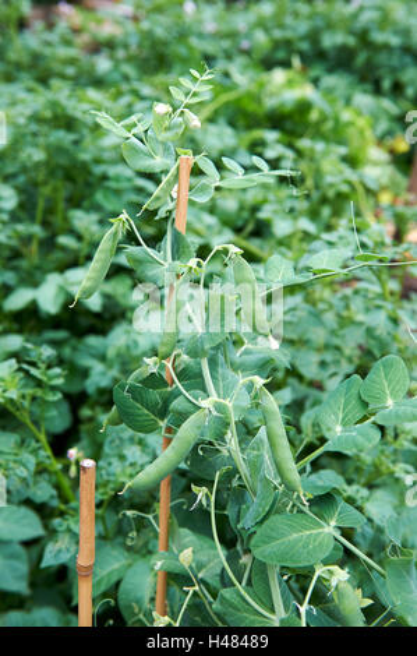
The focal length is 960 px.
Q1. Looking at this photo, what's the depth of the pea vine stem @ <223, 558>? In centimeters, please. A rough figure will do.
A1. roughly 73cm

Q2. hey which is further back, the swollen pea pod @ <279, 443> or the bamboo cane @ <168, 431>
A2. the bamboo cane

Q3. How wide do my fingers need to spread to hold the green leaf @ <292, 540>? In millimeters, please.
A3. roughly 37mm

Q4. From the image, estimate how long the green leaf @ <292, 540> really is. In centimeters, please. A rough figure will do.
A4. roughly 6cm

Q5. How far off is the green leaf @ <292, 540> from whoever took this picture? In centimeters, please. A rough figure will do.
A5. roughly 70cm

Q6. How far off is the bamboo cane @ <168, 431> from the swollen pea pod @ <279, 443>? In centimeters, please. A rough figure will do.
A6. roughly 14cm

